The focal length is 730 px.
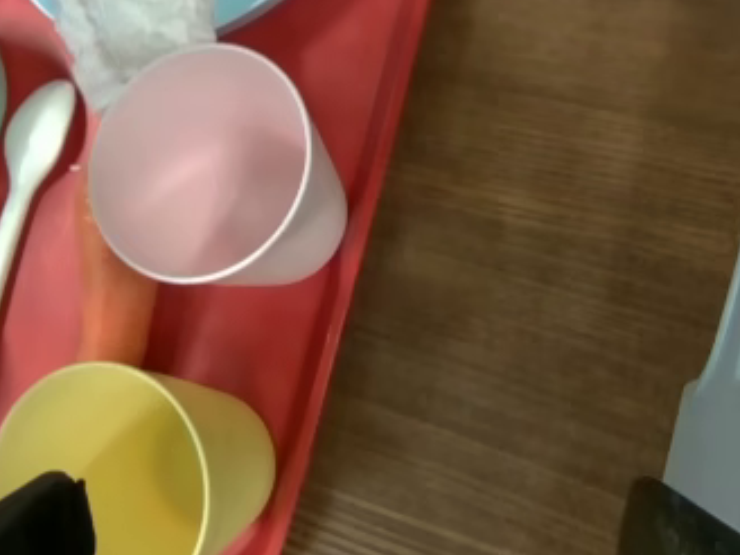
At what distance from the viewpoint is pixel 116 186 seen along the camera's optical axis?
23.9 cm

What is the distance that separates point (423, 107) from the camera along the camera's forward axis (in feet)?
0.98

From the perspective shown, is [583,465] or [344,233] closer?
[583,465]

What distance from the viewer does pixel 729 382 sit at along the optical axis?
8.39 inches

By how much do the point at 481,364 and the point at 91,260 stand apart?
15.7 cm

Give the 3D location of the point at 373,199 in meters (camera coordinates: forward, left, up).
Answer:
(0.285, -0.001, 0.031)

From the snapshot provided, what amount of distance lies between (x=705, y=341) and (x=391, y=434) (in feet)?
0.39

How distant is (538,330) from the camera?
0.28 meters

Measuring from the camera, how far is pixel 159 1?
286 mm

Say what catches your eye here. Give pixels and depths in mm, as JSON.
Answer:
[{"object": "pink cup", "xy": [206, 165], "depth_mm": 283}]

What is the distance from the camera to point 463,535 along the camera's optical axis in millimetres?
271

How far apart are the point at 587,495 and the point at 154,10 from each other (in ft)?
0.81

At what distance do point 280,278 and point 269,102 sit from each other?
6.4 cm

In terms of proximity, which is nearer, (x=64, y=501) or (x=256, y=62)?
(x=64, y=501)

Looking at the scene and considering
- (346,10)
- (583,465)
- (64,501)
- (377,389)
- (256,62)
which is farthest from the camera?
(346,10)

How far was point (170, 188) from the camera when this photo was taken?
0.880 ft

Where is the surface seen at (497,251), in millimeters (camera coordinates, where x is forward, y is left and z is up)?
(283, -49, 10)

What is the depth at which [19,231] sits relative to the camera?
0.33 m
